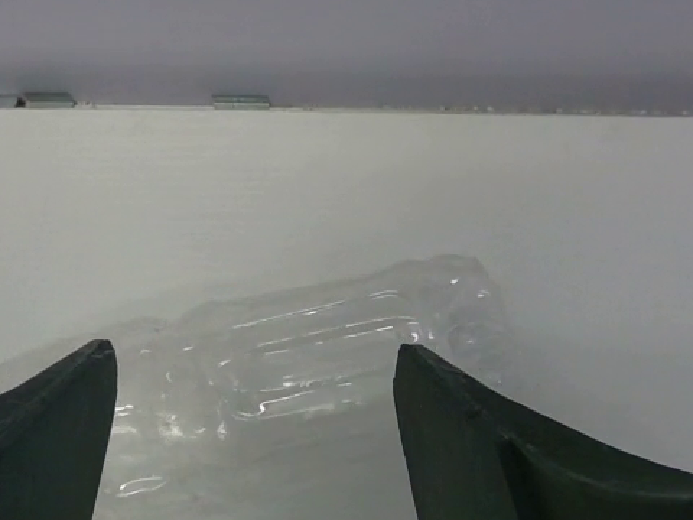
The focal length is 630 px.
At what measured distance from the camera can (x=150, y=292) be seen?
234 millimetres

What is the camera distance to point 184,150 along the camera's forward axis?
25.0 centimetres

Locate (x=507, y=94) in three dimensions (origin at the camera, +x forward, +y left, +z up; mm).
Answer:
(264, -64, 66)

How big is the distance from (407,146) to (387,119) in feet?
0.047

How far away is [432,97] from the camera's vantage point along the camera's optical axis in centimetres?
26.8

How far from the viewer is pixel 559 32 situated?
8.86 inches

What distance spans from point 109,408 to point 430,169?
0.158 m

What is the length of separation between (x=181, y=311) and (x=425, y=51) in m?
0.132

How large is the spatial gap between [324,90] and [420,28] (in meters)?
0.055

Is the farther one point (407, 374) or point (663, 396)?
point (663, 396)

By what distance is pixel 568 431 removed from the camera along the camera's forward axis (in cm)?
9.7

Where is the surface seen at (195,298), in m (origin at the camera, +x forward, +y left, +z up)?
(0.234, 0.058, -0.015)

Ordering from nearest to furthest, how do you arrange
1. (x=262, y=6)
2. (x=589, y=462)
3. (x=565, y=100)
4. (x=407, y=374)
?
(x=589, y=462), (x=407, y=374), (x=262, y=6), (x=565, y=100)

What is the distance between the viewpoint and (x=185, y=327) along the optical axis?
0.230m

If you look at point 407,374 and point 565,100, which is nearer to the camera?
point 407,374

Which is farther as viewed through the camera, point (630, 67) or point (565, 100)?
point (565, 100)

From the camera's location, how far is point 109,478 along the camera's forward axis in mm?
213

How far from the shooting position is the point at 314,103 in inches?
10.70

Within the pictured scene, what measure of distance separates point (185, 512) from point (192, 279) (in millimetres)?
84

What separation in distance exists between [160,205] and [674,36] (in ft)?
0.630

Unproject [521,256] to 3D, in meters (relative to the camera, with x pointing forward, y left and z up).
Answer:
(0.240, -0.063, 0.001)

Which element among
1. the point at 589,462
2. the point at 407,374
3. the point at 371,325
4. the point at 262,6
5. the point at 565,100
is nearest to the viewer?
the point at 589,462

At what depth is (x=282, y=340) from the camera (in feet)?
0.752
